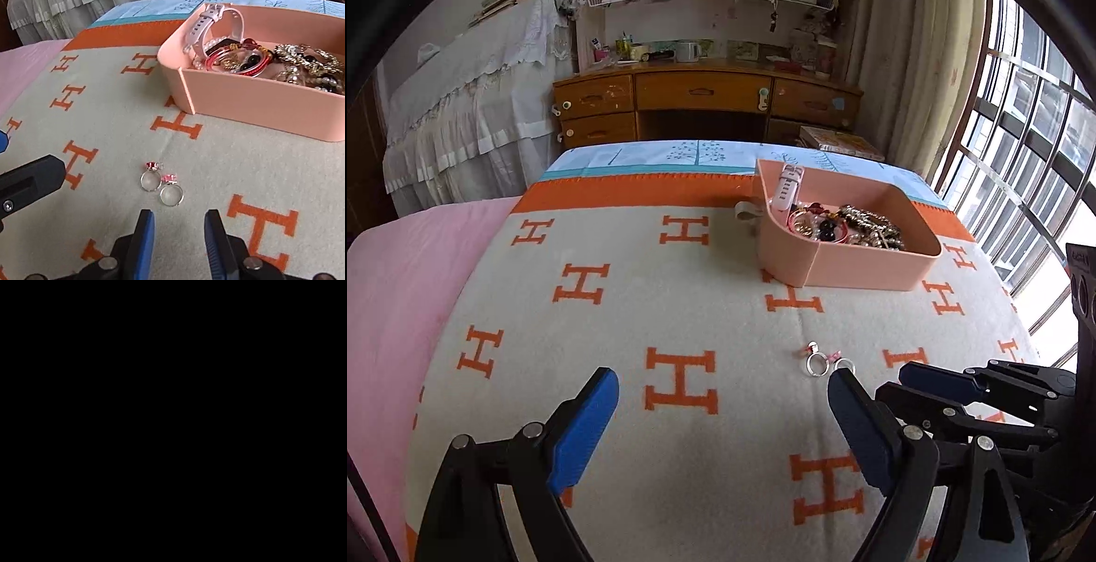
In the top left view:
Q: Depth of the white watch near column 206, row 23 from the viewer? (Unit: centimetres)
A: Estimated at 20.7 centimetres.
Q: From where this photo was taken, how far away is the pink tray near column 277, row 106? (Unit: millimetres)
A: Around 157 millimetres.
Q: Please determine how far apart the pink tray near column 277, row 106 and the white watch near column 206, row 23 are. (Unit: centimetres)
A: It comes to 10.6 centimetres.
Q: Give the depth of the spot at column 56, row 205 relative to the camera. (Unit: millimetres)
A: Looks like 192 millimetres.
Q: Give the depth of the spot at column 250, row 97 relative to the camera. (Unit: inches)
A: Roughly 6.5 inches from the viewpoint.
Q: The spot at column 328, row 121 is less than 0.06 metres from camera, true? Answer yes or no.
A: No
